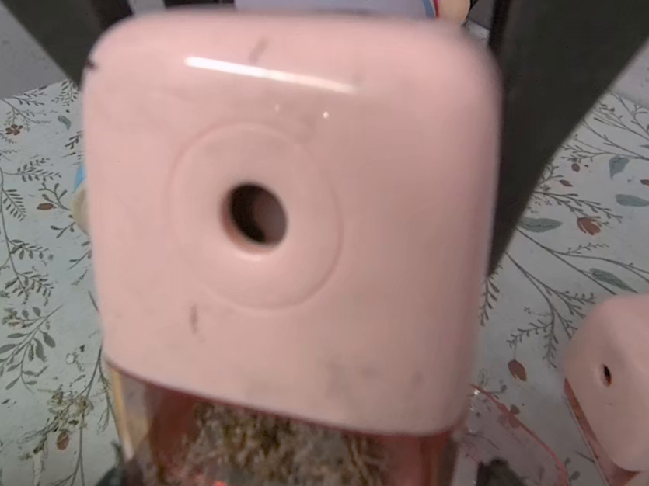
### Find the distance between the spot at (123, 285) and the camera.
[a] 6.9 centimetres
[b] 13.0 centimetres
a

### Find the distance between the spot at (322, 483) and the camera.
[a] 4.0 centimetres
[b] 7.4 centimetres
b

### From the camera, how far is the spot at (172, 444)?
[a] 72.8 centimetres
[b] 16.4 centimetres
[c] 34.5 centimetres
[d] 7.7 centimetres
d

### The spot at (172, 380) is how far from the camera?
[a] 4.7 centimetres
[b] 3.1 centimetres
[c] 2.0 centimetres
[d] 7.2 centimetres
d

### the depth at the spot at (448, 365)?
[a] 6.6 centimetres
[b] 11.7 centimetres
a

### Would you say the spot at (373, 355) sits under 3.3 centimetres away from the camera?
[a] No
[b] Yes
a

